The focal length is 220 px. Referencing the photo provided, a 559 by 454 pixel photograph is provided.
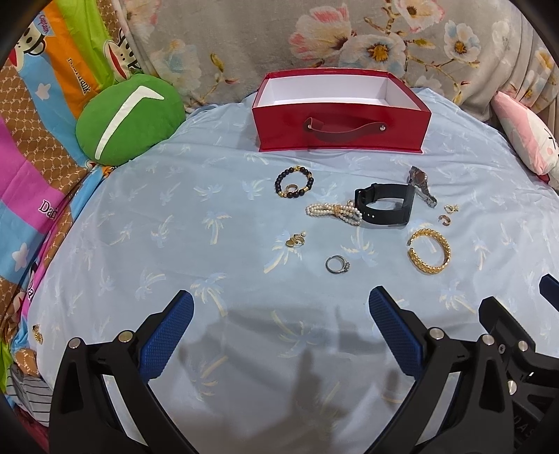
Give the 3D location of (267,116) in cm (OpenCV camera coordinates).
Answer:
(-2.0, -18.7, 33.0)

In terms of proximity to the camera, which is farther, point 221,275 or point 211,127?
point 211,127

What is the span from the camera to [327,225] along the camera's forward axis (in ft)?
0.819

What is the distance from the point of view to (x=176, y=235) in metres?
0.269

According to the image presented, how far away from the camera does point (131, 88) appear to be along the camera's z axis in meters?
0.440

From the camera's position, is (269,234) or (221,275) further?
(269,234)

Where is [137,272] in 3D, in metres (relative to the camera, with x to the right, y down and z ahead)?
(-0.186, 0.061, 0.233)

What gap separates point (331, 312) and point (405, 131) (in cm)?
33.6

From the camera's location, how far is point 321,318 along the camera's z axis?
17.9 centimetres

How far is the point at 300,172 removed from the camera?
1.073ft

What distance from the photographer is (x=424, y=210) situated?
246mm

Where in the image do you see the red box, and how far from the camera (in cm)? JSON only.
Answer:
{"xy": [341, 131], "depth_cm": 33.9}

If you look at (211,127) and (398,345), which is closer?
(398,345)

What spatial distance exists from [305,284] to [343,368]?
89 mm

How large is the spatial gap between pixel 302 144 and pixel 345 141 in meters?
0.083

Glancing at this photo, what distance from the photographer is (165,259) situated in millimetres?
243

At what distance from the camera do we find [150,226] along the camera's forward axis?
11.37 inches

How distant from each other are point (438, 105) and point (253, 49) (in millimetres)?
576
